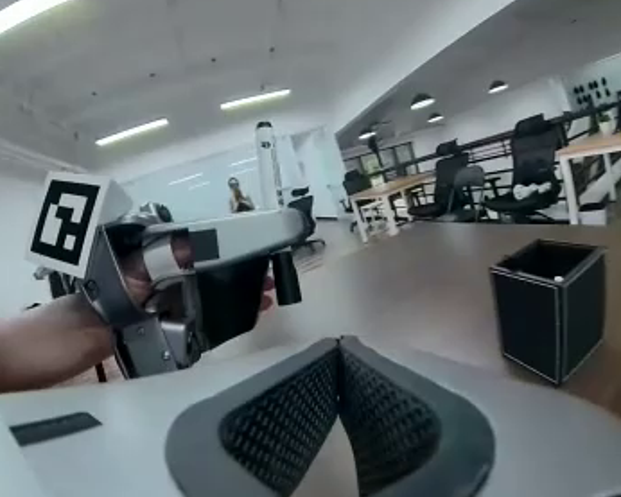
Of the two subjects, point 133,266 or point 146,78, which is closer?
point 133,266

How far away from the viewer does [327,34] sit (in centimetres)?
369.1

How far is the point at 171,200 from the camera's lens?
15.105 ft

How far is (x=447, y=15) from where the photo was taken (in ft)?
6.267

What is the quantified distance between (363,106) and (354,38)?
3.757 ft

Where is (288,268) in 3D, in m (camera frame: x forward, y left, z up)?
(0.195, 0.016, -0.014)

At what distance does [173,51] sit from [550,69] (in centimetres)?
693.0

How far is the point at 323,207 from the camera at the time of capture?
5.863 meters

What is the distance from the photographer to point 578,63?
300.4 cm

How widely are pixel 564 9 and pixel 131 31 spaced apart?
7056 millimetres

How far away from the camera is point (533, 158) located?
67.83 inches

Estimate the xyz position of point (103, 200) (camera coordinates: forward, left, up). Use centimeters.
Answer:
(14.3, 12.6, 2.5)

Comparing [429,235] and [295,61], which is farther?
[295,61]

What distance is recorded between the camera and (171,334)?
0.537 ft

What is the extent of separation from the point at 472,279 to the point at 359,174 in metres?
4.624

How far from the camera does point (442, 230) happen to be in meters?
0.847

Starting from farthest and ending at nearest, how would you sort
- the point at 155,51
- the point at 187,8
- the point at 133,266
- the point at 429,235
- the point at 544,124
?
the point at 155,51 → the point at 187,8 → the point at 544,124 → the point at 429,235 → the point at 133,266

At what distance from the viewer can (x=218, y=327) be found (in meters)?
0.210

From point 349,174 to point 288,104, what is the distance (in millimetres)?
1924

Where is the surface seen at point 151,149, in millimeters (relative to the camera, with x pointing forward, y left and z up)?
(4415, 2940, 1698)

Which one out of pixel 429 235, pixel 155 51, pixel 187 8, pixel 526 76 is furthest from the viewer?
pixel 526 76

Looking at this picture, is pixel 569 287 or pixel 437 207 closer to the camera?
pixel 569 287

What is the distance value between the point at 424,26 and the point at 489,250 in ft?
10.216
